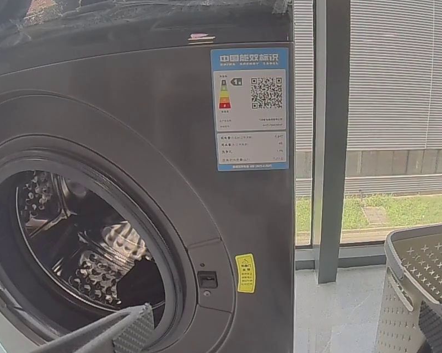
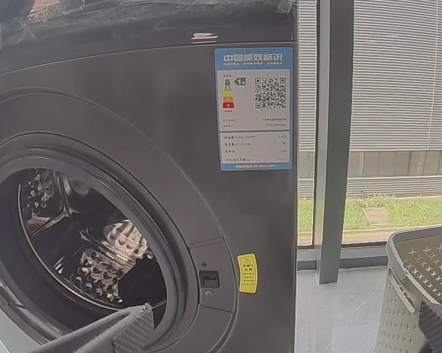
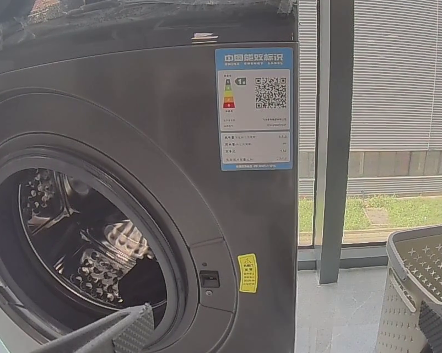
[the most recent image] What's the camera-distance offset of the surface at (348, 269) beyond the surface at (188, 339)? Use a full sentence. The depth gap between the surface at (188, 339) and the farther surface at (348, 269) is 58.8cm.
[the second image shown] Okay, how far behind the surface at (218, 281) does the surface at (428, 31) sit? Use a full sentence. From the camera, the surface at (428, 31) is more distant than the surface at (218, 281) by 36.5cm.
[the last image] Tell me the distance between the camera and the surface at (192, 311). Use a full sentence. From where the picture was taken, the surface at (192, 311) is about 35.0cm away.
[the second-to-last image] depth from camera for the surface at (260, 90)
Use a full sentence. The image puts the surface at (260, 90) at a depth of 23.6cm.
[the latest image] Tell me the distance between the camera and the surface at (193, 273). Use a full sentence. Judging by eye, the surface at (193, 273) is 32.7cm from the camera.
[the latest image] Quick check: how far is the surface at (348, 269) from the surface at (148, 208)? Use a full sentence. Measured point to point, the surface at (348, 269) and the surface at (148, 208) are 90.1cm apart.
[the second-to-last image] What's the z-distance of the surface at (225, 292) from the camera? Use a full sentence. The z-distance from the camera to the surface at (225, 292) is 32.6cm.
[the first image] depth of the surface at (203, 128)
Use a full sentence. Looking through the camera, the surface at (203, 128) is about 25.7cm away.
